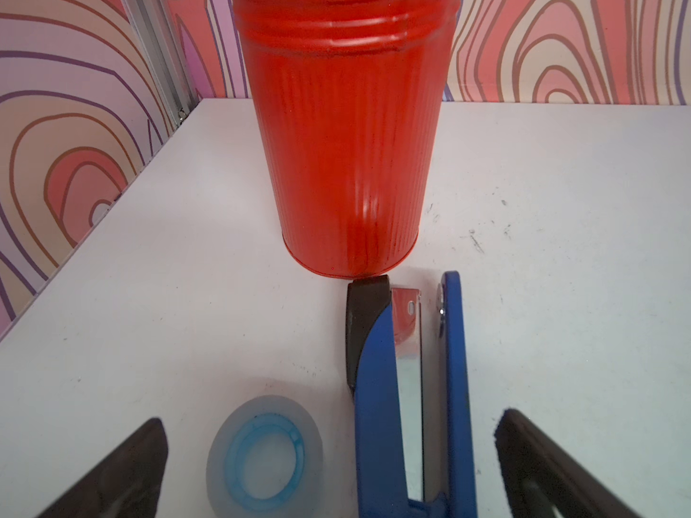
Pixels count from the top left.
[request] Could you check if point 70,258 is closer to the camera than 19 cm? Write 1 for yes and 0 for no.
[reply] 0
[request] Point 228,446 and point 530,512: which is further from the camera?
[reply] point 228,446
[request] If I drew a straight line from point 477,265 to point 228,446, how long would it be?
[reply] 18.4 cm
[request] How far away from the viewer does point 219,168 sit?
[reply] 30.3 cm
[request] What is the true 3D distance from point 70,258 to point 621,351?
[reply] 37.4 cm
